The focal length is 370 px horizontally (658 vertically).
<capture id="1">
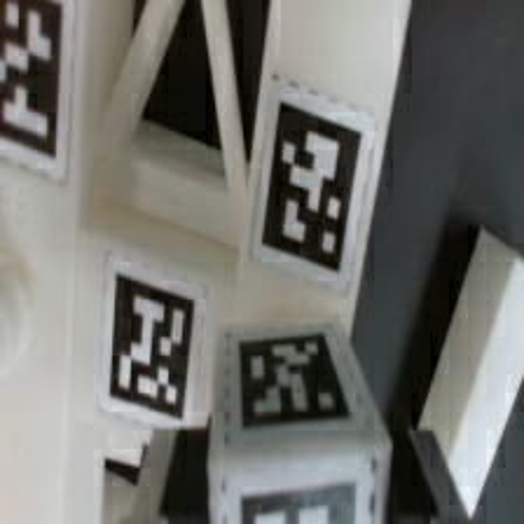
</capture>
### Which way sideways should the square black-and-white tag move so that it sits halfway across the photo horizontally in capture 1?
right

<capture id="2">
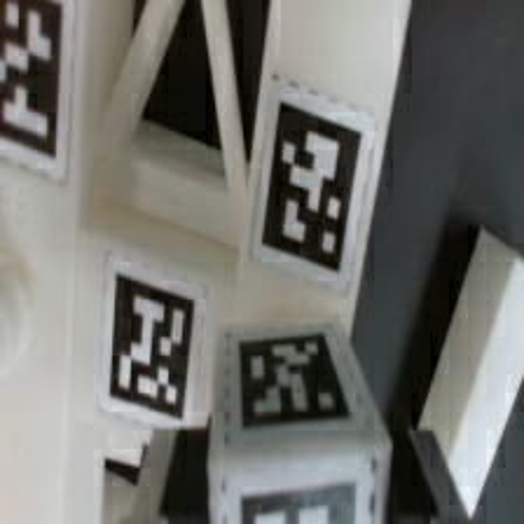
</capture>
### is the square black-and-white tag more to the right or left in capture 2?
left

